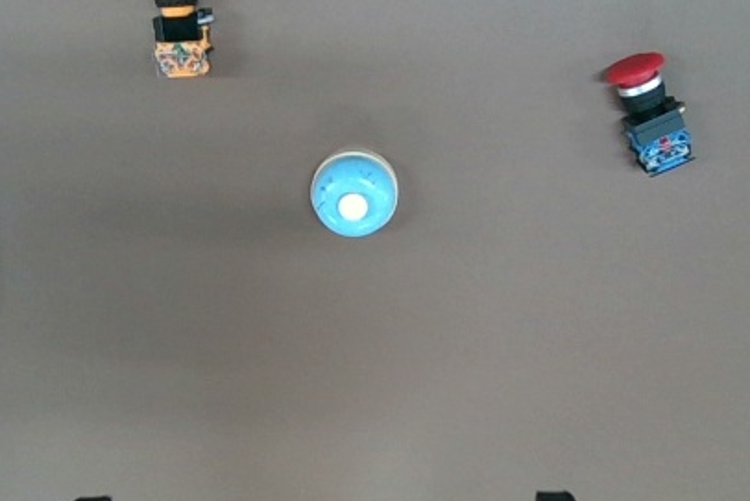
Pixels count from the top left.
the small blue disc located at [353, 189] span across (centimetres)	6
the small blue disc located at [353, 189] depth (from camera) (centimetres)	49
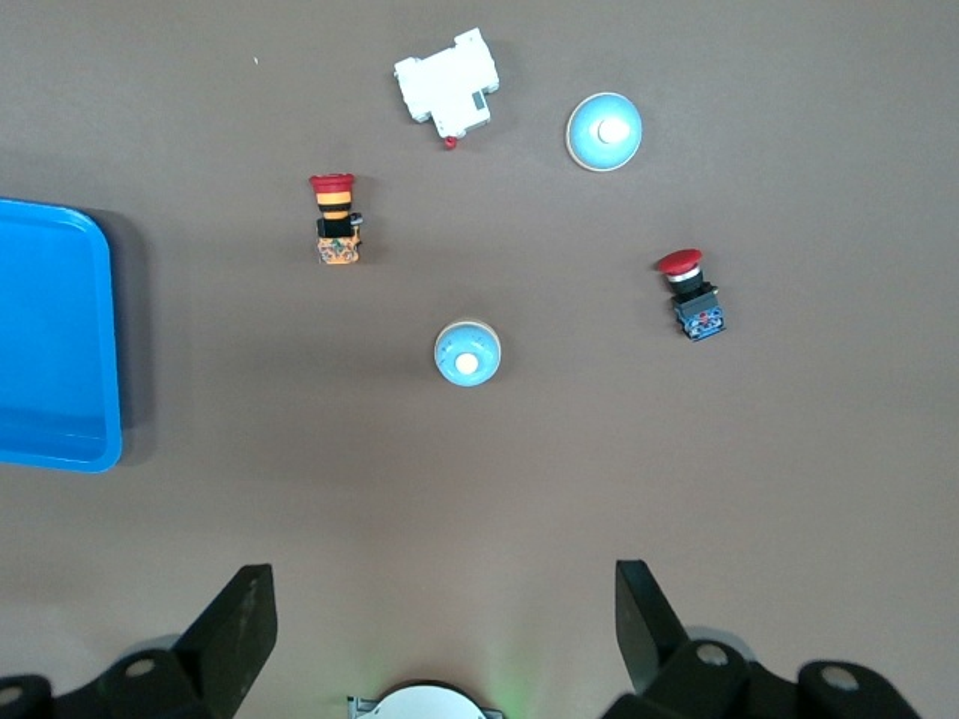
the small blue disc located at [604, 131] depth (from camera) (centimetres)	46
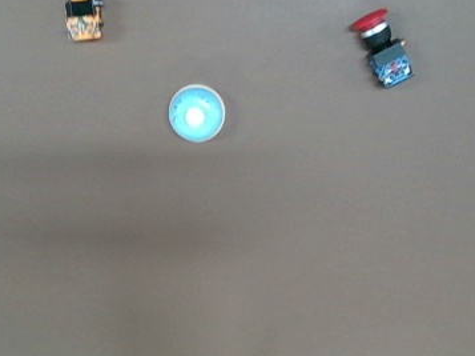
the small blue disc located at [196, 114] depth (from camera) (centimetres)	55
